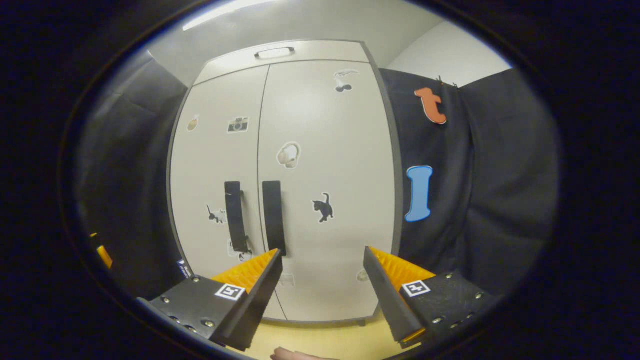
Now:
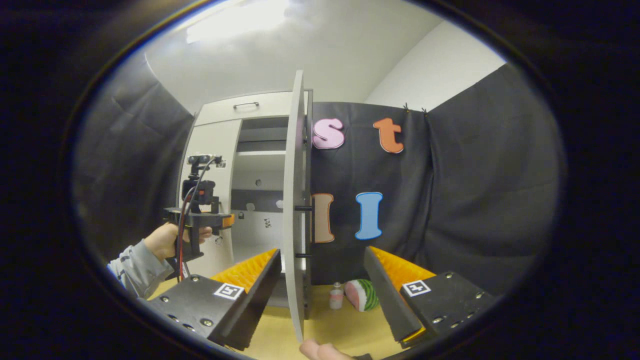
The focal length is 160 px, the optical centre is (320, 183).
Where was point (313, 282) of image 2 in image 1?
hidden
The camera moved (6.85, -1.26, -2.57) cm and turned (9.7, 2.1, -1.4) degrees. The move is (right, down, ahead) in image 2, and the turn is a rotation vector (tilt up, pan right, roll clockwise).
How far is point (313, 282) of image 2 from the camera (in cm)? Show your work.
In image 1: hidden, so can't triangulate
Estimated depth ≈ 49.5 cm
